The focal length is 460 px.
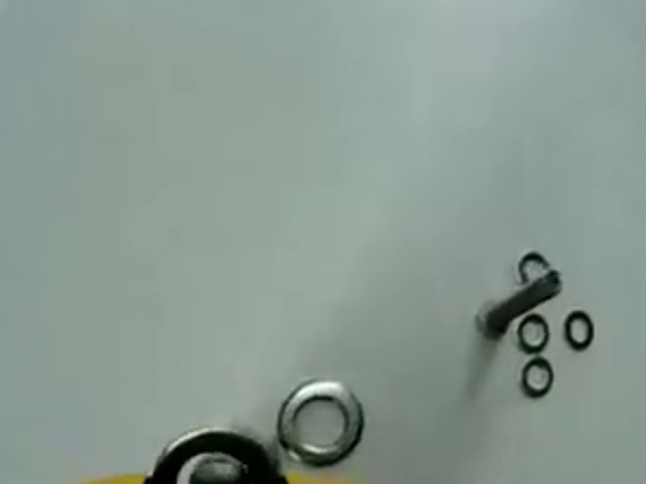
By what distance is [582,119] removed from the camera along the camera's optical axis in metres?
0.250

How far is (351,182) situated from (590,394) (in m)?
0.164

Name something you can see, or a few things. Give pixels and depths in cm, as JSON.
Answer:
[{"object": "silver washer", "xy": [320, 424], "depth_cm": 18.6}, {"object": "threaded stud", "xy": [506, 310], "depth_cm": 18.4}, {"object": "white table", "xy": [202, 115], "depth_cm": 24.2}]

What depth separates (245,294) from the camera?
0.206m

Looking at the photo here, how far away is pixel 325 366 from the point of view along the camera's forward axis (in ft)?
0.642

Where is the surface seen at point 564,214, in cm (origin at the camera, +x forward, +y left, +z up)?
(22.6, -13.5, 1.6)

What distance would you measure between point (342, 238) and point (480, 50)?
162 mm

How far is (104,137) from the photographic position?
0.777 ft

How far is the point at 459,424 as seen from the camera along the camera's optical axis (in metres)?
0.188

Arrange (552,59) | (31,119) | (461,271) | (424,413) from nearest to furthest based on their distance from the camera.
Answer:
(424,413) < (461,271) < (31,119) < (552,59)

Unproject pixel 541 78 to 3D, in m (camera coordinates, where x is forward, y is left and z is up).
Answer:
(0.259, -0.146, 0.104)

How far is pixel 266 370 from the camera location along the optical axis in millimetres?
194

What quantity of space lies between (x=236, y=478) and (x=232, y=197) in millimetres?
143

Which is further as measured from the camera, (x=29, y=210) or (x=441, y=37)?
(x=441, y=37)

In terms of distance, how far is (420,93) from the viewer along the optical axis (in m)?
0.250

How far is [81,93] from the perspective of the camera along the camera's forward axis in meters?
0.250

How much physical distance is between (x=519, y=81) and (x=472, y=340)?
0.538ft

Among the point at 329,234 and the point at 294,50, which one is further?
the point at 294,50
